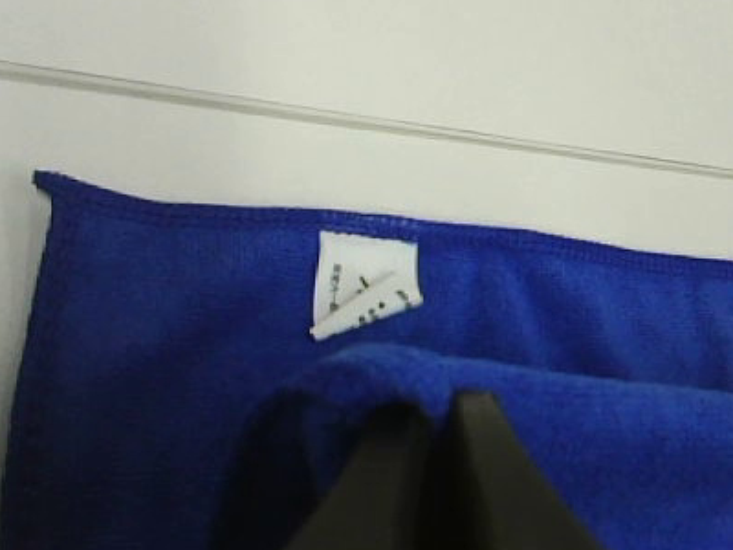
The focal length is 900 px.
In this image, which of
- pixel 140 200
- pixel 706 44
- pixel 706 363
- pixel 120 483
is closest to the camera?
pixel 120 483

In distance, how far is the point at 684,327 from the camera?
0.249 metres

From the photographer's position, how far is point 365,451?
0.328 ft

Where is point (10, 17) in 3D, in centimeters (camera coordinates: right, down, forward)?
(-8.1, -5.9, 21.1)

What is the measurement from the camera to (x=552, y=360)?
22.7cm

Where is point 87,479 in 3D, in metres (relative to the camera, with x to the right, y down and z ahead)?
(-0.053, 0.039, 0.180)

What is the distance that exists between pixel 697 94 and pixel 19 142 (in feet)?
0.694

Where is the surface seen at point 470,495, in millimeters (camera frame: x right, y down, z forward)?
(10, 22, 92)

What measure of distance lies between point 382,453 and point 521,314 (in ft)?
0.440

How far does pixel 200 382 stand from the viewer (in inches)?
7.62

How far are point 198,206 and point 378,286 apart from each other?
0.046 metres

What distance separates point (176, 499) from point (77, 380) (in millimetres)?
31

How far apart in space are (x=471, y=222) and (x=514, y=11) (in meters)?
0.081

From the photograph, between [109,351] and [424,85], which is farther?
[424,85]

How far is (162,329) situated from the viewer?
0.639 feet

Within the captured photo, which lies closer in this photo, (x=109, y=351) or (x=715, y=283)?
(x=109, y=351)

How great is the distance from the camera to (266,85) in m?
0.231

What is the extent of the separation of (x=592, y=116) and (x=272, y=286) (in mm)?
123

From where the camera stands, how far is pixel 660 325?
0.808 ft

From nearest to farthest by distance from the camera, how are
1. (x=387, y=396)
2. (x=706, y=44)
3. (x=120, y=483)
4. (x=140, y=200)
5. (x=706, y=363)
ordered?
1. (x=387, y=396)
2. (x=120, y=483)
3. (x=140, y=200)
4. (x=706, y=363)
5. (x=706, y=44)

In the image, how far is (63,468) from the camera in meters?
0.179

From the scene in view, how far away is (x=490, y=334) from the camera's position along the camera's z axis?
22.4cm

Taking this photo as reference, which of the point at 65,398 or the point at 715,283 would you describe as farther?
the point at 715,283
